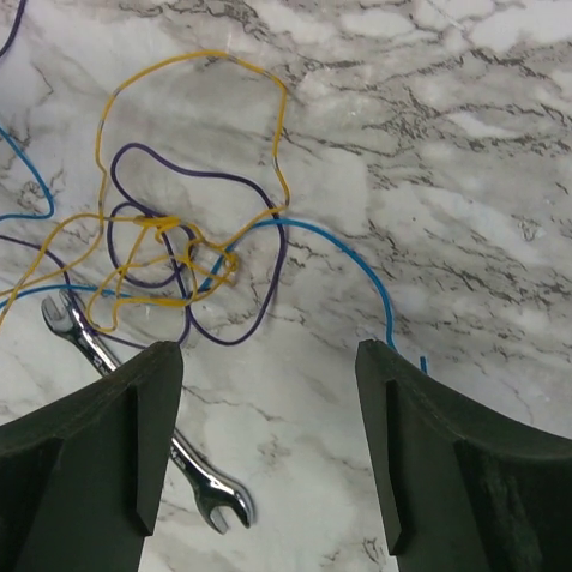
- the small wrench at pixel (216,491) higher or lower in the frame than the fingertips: lower
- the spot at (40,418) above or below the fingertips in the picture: below
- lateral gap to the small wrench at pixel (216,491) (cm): left 2.8
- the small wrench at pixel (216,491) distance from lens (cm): 22.6
